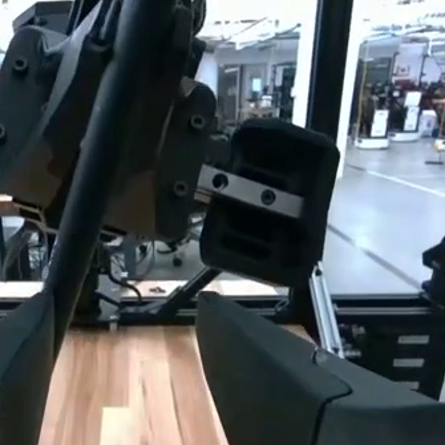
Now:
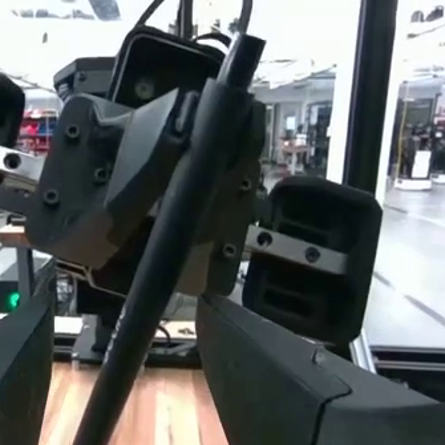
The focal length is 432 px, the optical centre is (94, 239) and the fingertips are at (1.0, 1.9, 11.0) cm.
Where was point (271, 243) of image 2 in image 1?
[227, 186]
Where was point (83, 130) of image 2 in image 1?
[31, 64]
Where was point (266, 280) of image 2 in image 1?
[222, 225]
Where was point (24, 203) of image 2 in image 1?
out of view
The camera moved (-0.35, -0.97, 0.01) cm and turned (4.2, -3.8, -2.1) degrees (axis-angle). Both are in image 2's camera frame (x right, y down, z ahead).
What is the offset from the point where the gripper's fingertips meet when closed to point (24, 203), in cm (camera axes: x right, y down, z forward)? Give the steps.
In image 1: out of view, so can't triangulate
Depth by eye ≈ 16.4 cm
Right of the camera = (x - centre x) × depth / focal length = (24 - 94) × 16.4 / 432 = -2.7 cm
Down from the camera = (y - centre y) × depth / focal length = (203 - 239) × 16.4 / 432 = -1.4 cm
From the fingertips = (right, down, depth) - fingertips = (-2.7, -1.4, 16.4) - (1.0, 1.9, 11.0) = (-3.7, -3.3, 5.4) cm
Is that point where the fingertips would close? no
